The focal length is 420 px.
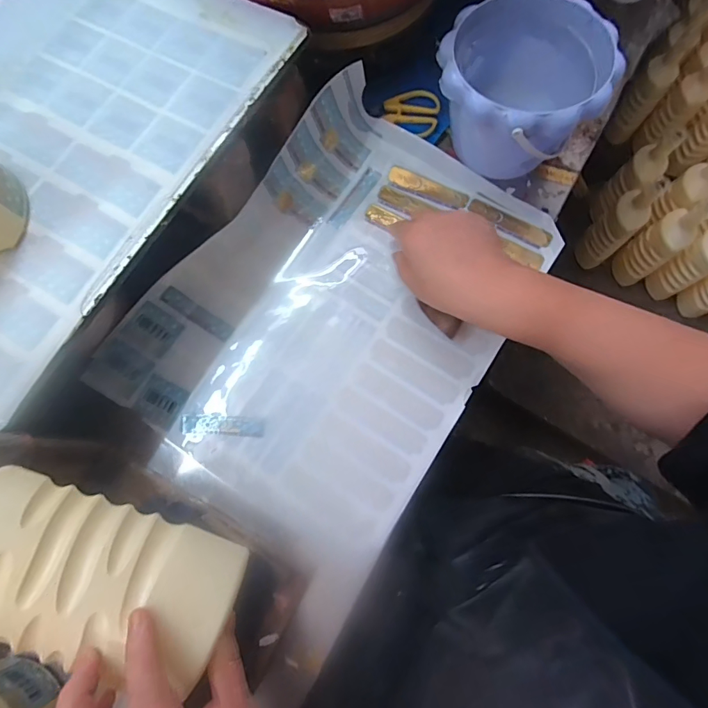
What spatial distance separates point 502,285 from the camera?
0.328 meters

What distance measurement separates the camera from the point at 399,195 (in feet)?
1.542

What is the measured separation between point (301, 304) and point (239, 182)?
0.128 metres

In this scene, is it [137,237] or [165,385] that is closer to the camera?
[137,237]

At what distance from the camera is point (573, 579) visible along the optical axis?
23.5cm

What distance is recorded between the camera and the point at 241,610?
13.09 inches

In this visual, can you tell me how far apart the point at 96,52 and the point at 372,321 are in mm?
354

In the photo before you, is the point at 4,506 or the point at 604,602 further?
the point at 4,506

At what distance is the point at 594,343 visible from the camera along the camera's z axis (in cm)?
33.2

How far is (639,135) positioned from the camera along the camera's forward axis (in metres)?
1.049

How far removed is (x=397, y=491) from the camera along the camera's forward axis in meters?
0.384

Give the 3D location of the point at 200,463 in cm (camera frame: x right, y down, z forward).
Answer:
(-14.7, 10.5, 40.3)

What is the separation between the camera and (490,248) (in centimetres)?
33.9

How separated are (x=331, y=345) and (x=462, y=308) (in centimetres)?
13.9

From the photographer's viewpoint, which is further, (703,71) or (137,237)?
(703,71)

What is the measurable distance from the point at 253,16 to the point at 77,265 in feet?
0.879

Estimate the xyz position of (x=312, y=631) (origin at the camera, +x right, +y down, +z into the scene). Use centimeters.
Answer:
(-3.6, 24.0, 36.4)

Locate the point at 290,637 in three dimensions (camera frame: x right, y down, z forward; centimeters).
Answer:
(-5.5, 24.5, 36.4)

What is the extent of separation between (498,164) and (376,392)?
26.8cm

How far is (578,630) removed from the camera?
0.707 ft

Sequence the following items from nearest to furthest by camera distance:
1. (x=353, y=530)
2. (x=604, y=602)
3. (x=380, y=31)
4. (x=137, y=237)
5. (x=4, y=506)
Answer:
(x=604, y=602) → (x=4, y=506) → (x=137, y=237) → (x=353, y=530) → (x=380, y=31)

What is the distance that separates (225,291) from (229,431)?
0.146 metres

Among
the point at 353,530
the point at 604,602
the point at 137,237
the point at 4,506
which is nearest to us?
the point at 604,602
